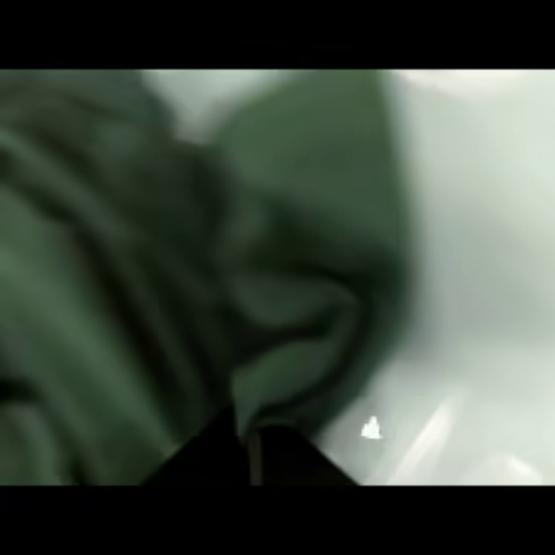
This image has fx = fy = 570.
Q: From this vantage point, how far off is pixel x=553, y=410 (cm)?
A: 15.9cm
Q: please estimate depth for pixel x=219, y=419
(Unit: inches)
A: 7.0in
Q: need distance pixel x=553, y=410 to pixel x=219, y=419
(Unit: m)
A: 0.096m
